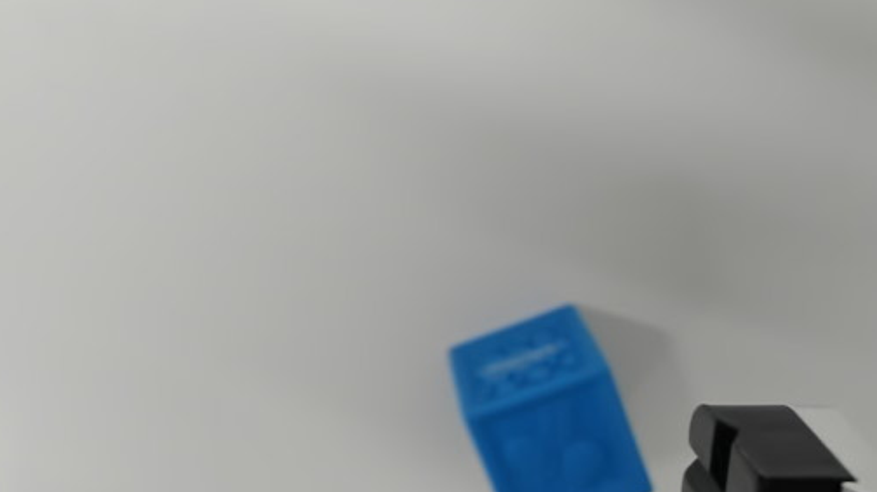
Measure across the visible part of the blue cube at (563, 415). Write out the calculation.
Actual span ≈ 5.2 cm
Opposite edges: (476, 447), (619, 395)
Apparent span = sqrt((619 - 476)^2 + (447 - 395)^2) = 152 px
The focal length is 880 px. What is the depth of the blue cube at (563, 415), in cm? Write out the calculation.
Distance from the camera = focal length * actual span / apparent span = 880 * 5.2 / 152 = 30.1 cm
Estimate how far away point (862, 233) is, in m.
0.339
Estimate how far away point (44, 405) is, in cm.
36.3
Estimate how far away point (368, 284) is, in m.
0.347
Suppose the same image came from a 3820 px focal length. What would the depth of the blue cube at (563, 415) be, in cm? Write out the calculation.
Distance from the camera = focal length * actual span / apparent span = 3820 * 5.2 / 152 = 130.7 cm
